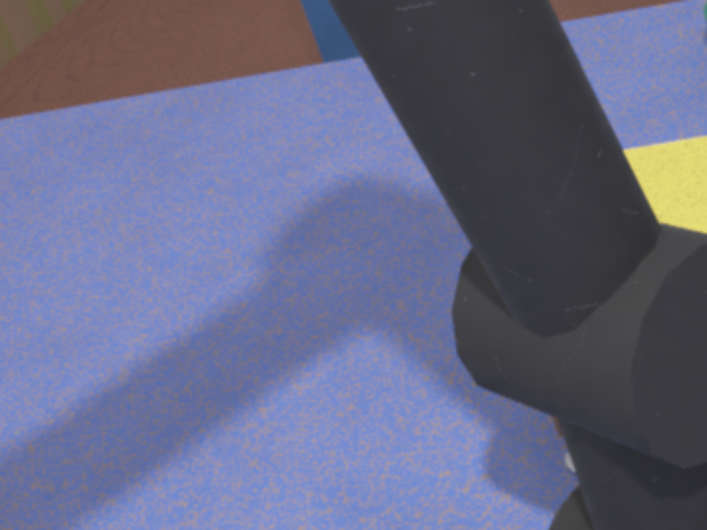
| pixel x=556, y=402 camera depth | 50 cm |
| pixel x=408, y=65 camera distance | 42 cm |
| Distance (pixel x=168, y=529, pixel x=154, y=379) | 13 cm |
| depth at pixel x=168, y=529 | 70 cm |
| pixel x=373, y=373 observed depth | 75 cm |
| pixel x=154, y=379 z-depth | 82 cm |
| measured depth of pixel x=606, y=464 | 51 cm |
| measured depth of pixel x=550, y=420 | 68 cm |
